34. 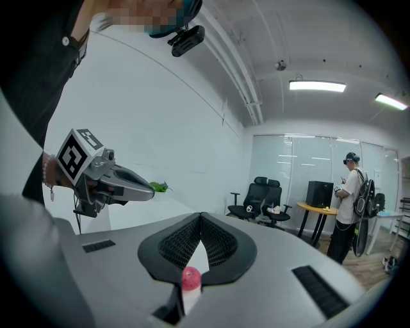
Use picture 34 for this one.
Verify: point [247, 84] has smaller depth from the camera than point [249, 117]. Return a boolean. True
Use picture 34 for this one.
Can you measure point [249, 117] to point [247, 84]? About 1.44 meters
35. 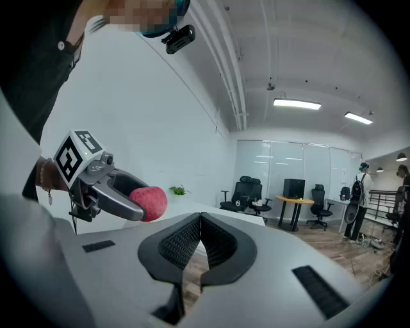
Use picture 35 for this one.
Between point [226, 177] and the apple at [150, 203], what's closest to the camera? The apple at [150, 203]
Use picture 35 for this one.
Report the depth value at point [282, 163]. About 2.47 meters
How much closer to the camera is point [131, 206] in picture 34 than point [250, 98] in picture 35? 1.94 meters
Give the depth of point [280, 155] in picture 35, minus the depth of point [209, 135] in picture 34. 1.04 meters
